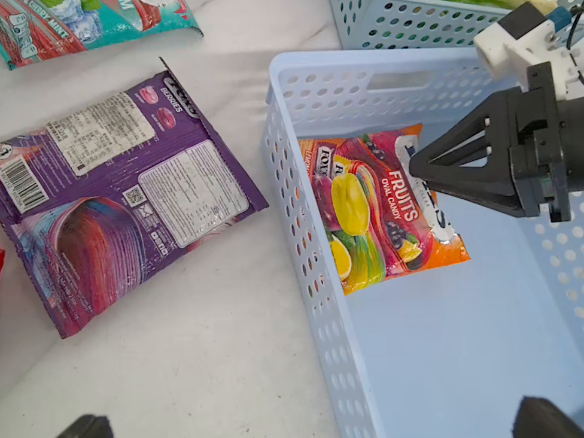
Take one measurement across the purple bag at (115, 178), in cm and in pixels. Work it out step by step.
Actual size ≈ 12.1 cm
Edge pixels: (79, 111), (163, 268)
Size in the image = sqrt((163 - 79)^2 + (268 - 111)^2) = 178 px
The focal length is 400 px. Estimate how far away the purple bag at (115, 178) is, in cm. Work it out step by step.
Depth = focal length * actual size / size in the image = 400 * 12.1 / 178 = 27.2 cm
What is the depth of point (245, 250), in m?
0.31
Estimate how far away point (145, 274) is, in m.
0.26
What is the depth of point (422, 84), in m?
0.34
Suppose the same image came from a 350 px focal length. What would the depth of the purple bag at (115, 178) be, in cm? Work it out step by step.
Depth = focal length * actual size / size in the image = 350 * 12.1 / 178 = 23.8 cm
